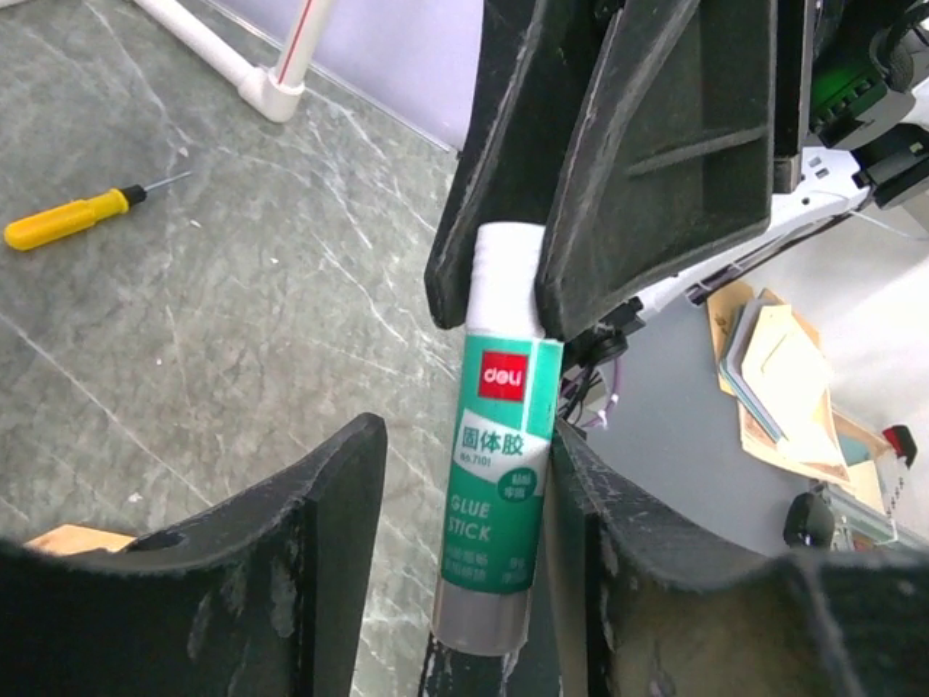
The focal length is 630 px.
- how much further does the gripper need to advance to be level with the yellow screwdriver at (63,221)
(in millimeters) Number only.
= 263
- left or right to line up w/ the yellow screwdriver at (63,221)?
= left
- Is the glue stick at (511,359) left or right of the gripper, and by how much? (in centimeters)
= right: 1.1
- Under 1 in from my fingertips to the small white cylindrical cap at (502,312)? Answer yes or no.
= no
